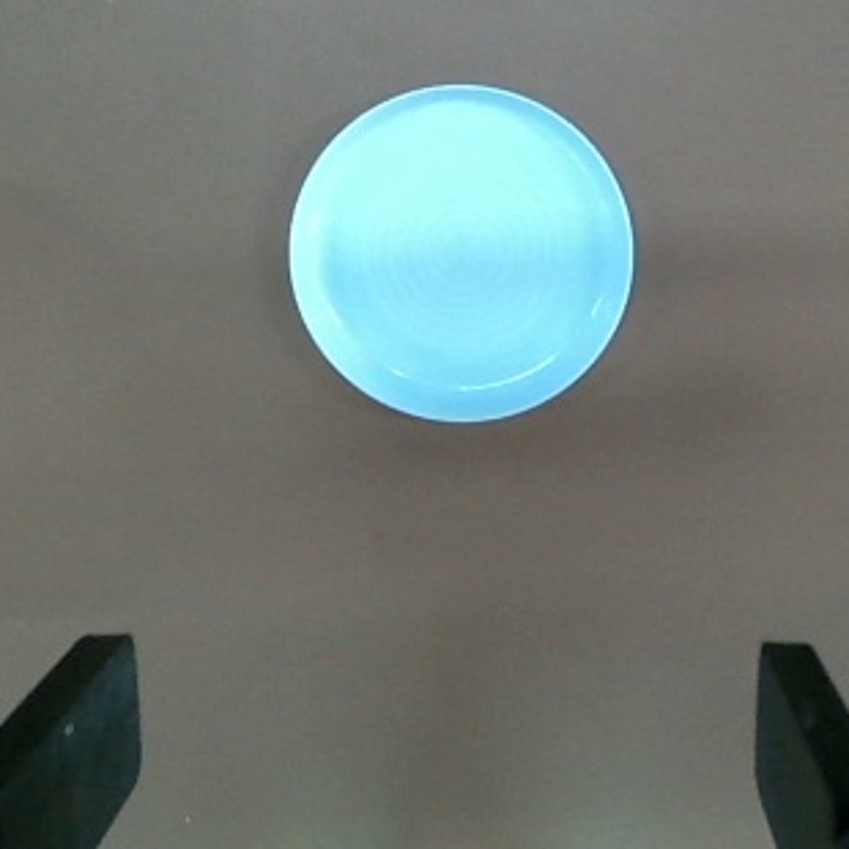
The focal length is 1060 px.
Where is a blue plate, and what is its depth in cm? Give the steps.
Position in the image: (464, 258)
Edge pixels: (288, 254), (634, 254)
Size in pixels = 634 − 288 = 346 px
Actual size ≈ 18.5 cm
Depth = focal length × actual size / size in pixels = 1060 × 18.5 / 346 = 56.7 cm
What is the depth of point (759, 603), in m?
0.636
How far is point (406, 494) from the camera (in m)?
0.614
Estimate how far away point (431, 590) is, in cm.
62.7
